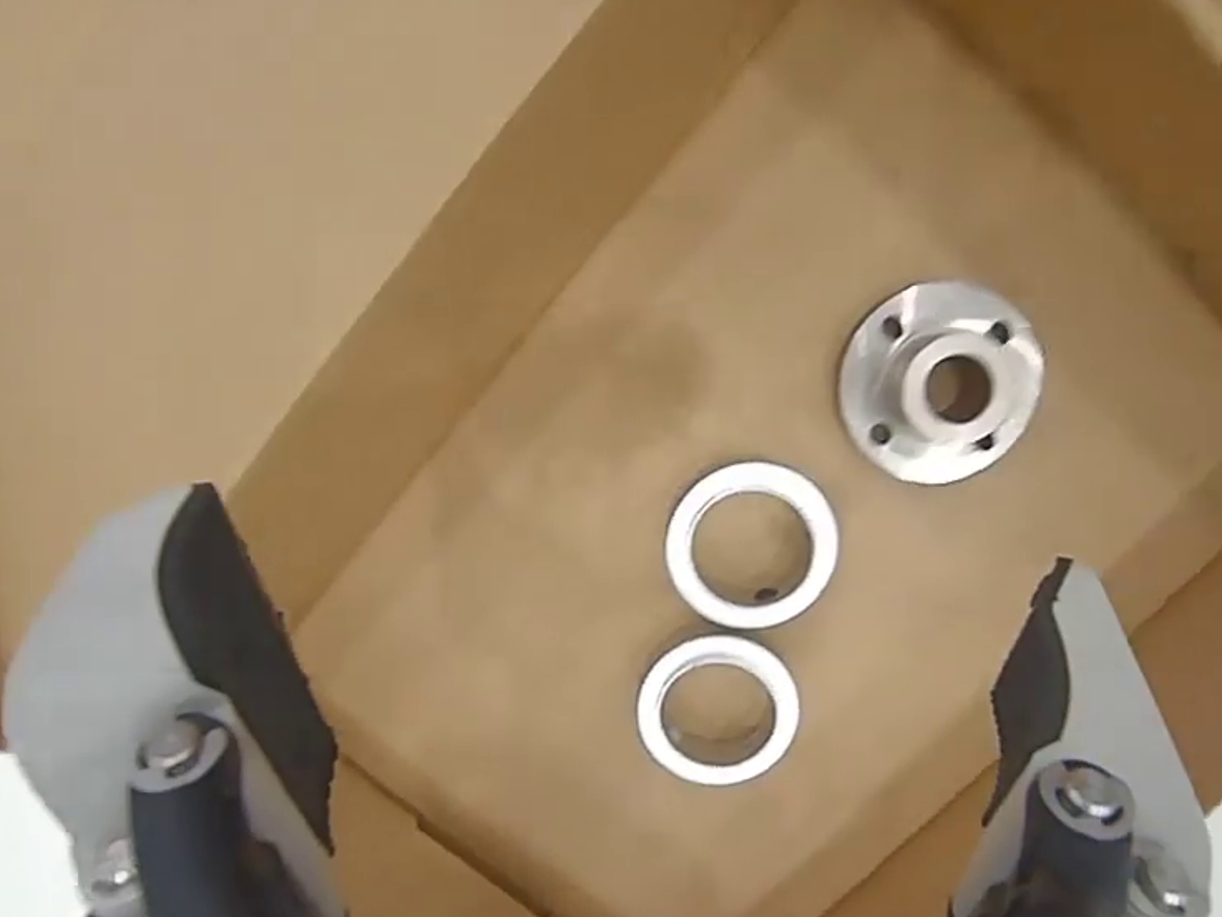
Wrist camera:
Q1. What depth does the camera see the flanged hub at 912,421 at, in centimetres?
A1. Roughly 21.1 centimetres.

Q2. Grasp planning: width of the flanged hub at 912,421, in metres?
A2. Around 0.057 metres across.

